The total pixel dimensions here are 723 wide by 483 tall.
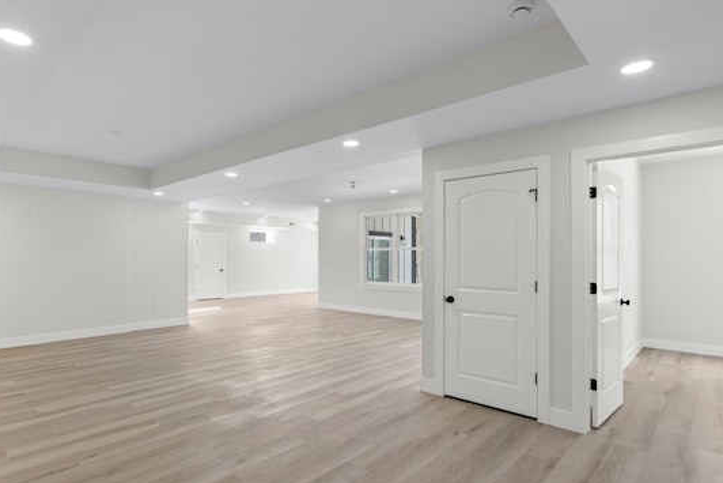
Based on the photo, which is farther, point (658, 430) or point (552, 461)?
point (658, 430)

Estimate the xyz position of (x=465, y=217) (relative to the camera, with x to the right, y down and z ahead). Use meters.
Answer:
(0.93, -0.22, 3.83)

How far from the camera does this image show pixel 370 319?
8.63 m

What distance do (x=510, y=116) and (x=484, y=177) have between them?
2.11 feet

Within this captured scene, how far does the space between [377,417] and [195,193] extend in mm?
5101

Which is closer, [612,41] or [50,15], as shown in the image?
[50,15]

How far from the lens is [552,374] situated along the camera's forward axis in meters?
3.33

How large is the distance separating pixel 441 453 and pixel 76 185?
6098 mm

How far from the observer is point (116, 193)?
21.7 feet

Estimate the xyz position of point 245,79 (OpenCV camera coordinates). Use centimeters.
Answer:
(-89, -123, 312)

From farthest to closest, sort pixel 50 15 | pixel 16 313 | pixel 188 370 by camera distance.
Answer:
1. pixel 16 313
2. pixel 188 370
3. pixel 50 15

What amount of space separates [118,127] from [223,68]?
6.55ft

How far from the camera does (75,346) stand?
5748 mm

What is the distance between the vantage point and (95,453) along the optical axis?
259cm

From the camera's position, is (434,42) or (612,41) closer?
(612,41)

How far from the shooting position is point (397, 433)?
3.06m

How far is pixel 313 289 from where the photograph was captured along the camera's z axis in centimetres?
1501

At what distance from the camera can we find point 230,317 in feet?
28.5

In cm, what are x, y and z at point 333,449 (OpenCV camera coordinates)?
(-19, 140, 278)

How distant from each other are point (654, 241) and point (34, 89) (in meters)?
7.15

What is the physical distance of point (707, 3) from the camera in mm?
1811

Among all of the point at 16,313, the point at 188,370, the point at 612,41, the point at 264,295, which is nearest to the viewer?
the point at 612,41

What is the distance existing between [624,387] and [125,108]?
5.46 m
